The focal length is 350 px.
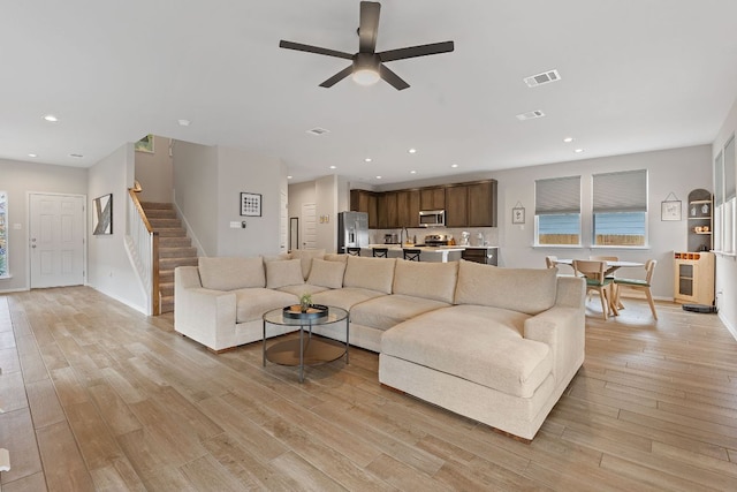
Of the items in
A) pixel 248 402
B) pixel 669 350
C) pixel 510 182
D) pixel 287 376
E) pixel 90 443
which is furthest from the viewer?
pixel 510 182

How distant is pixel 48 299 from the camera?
6395 millimetres

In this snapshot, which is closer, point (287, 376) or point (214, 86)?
point (287, 376)

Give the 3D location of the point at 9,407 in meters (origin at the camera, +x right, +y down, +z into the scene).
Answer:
(-2.51, 1.13, 2.48)

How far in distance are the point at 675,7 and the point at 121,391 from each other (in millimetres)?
4785

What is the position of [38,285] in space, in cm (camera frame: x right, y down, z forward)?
(-698, 83, 749)

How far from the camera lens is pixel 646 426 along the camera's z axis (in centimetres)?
222

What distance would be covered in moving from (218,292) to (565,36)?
3.94 m

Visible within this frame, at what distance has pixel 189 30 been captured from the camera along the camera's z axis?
2623 millimetres

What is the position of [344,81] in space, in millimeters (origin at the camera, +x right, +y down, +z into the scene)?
(-233, -1625, 3492)

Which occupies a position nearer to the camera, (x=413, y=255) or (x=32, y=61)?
(x=32, y=61)

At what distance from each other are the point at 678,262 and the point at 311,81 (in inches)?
262

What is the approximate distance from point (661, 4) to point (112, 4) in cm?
361

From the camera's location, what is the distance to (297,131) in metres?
5.19

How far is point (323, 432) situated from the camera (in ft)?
7.06

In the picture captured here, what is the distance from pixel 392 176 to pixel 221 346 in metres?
6.62

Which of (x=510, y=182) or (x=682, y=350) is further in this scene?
(x=510, y=182)

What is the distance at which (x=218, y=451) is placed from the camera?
6.48 ft

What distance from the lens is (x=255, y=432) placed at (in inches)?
84.8

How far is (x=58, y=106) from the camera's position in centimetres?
413

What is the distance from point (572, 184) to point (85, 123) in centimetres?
845

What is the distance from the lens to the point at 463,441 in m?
2.07

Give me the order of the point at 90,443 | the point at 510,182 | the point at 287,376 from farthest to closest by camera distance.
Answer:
the point at 510,182, the point at 287,376, the point at 90,443
